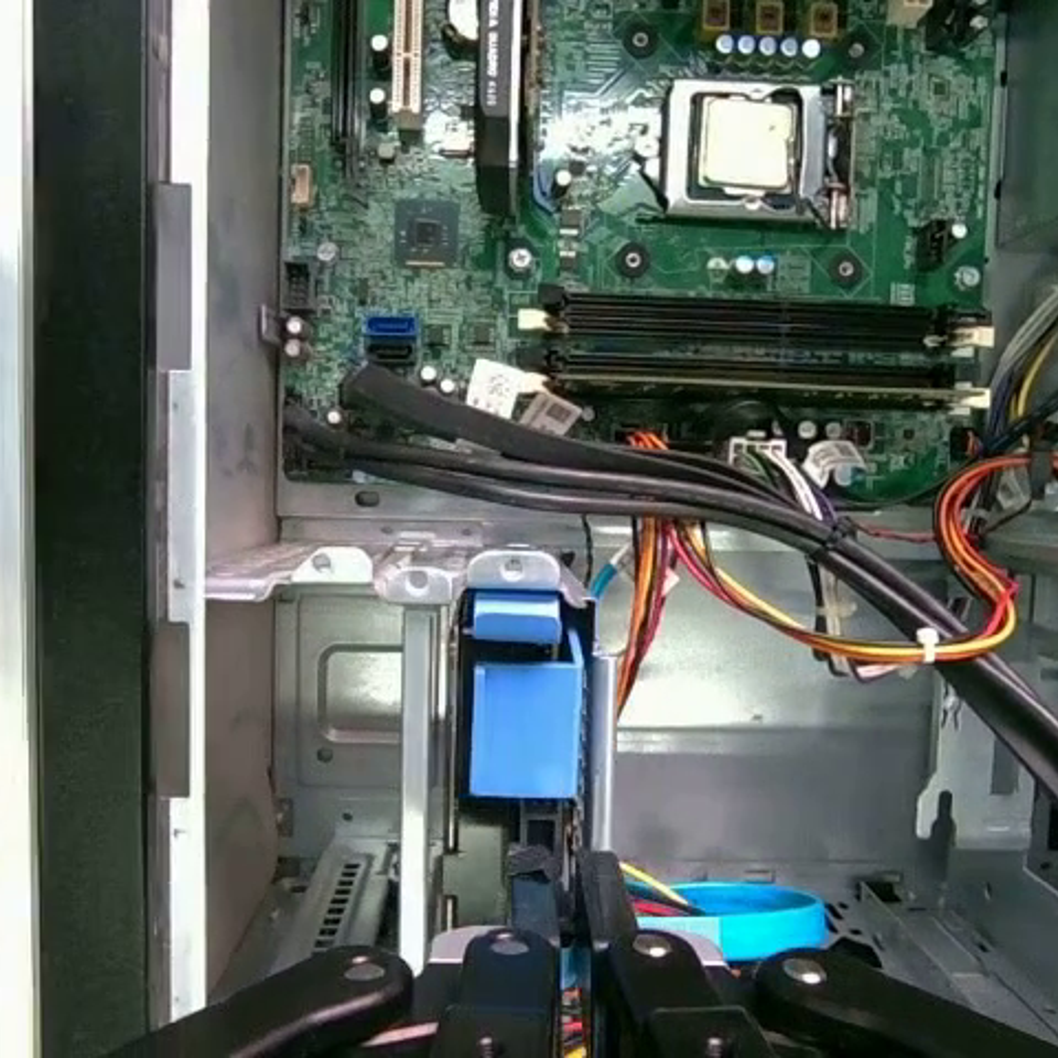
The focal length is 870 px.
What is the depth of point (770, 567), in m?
0.326
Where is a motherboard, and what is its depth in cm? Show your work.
Position in the image: (691, 221)
Edge pixels: (282, 241), (983, 249)
Size in pixels = √((983 − 282)² + (249 − 241)²) = 701 px
Real size ≈ 24.5 cm
Distance from the camera = focal length × real size ÷ size in pixels = 870 × 24.5 ÷ 701 = 30.4 cm
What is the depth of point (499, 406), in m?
0.234
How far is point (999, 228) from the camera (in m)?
0.311
